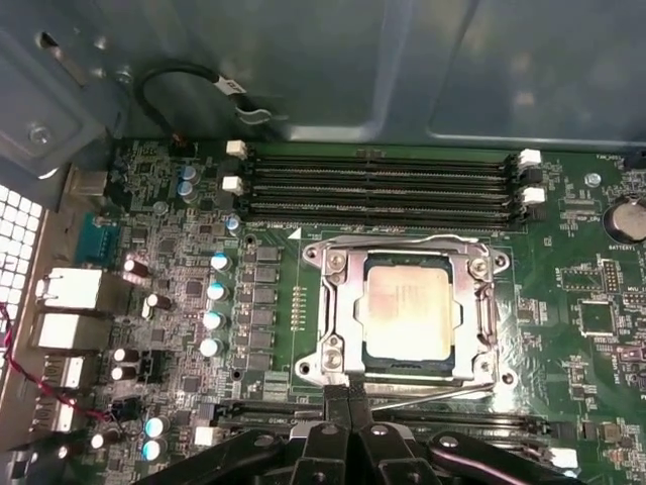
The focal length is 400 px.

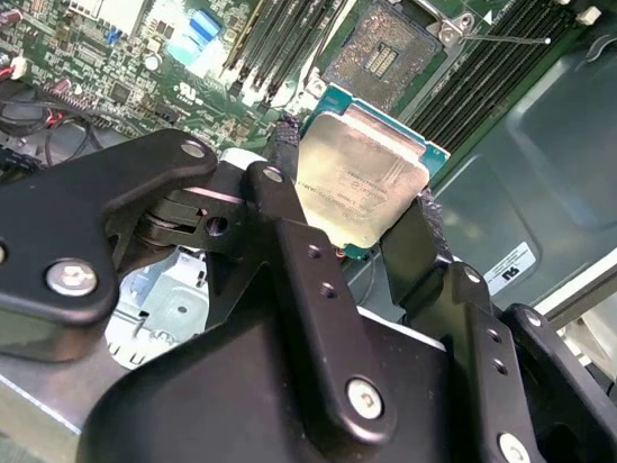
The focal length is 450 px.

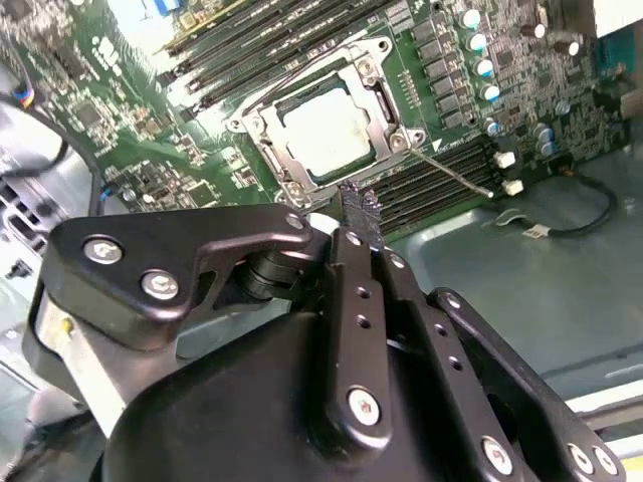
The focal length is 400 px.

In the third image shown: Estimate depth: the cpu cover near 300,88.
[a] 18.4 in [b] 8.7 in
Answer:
b
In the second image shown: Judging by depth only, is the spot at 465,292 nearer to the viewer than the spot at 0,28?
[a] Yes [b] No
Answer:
a
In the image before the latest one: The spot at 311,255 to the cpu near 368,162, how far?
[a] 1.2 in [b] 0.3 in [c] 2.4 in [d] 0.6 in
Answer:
c
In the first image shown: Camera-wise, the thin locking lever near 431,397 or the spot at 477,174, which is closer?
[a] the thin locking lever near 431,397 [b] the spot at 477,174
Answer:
a
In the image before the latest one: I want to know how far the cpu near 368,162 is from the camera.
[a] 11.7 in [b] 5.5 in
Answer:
b
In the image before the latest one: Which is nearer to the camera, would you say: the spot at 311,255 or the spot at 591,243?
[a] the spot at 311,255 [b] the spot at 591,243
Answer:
a
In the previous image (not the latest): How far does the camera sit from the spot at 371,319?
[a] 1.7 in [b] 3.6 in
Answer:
b
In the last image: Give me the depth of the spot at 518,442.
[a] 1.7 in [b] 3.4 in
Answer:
b
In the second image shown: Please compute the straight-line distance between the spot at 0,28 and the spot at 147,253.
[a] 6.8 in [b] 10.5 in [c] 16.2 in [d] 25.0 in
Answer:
b
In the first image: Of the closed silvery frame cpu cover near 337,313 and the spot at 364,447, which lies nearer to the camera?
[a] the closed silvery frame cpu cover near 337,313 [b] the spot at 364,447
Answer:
b
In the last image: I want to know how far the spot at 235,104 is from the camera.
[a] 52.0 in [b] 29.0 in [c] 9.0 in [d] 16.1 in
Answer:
c
